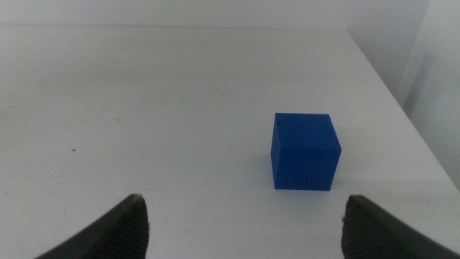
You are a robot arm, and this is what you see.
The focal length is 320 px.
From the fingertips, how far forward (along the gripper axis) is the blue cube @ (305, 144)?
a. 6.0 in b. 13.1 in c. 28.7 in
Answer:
a. 6.0 in
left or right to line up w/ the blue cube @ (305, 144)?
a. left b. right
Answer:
b. right
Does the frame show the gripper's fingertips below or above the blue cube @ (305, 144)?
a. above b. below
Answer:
b. below
